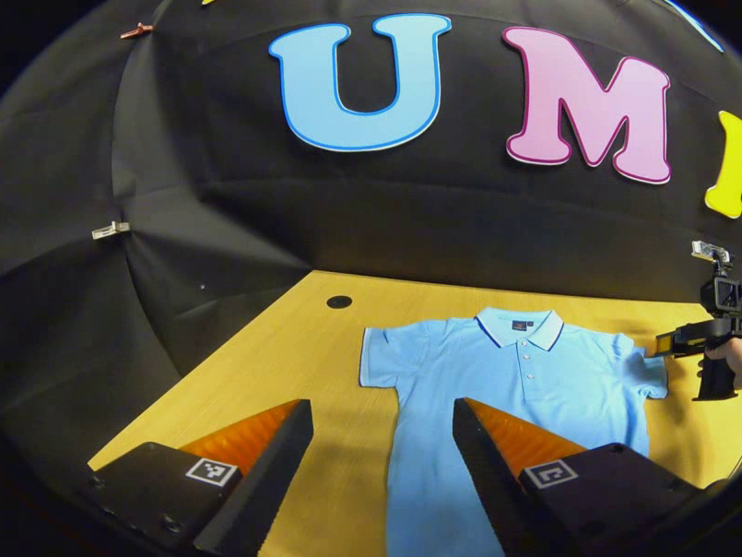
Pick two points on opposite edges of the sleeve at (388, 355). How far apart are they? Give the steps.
True size: about 9.7 cm
Opposite edges: (361, 355), (425, 355)
Size in pixels = 425 - 361 = 64 px
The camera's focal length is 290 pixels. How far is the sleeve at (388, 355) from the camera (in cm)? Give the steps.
Depth = focal length * true size / size in pixels = 290 * 9.7 / 64 = 44.0 cm
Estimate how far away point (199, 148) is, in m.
0.52
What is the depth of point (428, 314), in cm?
53.7
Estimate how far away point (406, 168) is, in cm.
48.8
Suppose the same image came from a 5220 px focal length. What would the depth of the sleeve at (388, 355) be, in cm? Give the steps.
Depth = focal length * true size / size in pixels = 5220 * 9.7 / 64 = 791.2 cm
